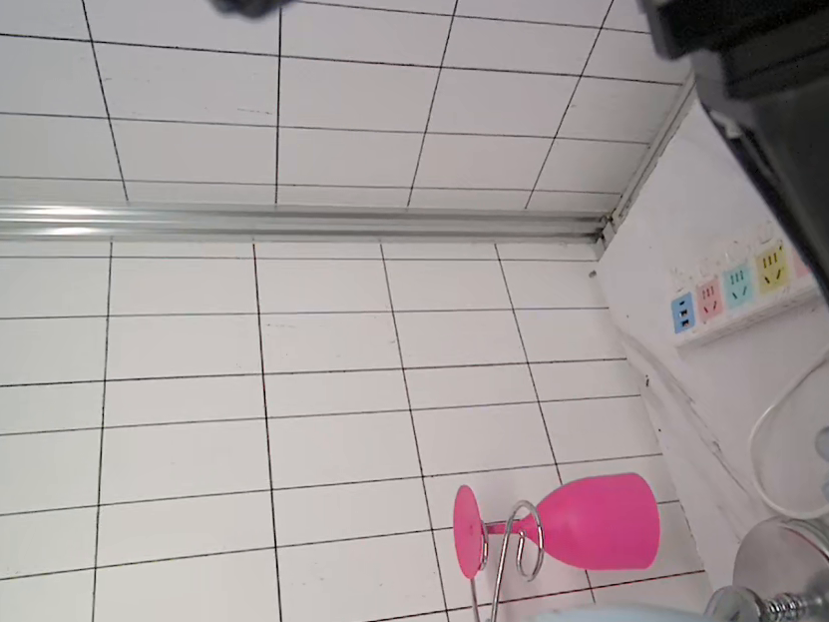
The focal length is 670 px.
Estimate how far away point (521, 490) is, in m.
0.724
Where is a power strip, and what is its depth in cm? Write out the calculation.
Position in the image: (755, 281)
Opposite edges: (719, 246), (750, 324)
Apparent size = sqrt((750 - 719)**2 + (324 - 246)**2) = 84 px
Real size ~ 7.3 cm
Depth = focal length * real size / apparent size = 670 * 7.3 / 84 = 58.2 cm
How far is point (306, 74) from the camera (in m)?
0.675
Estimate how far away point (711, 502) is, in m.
0.689
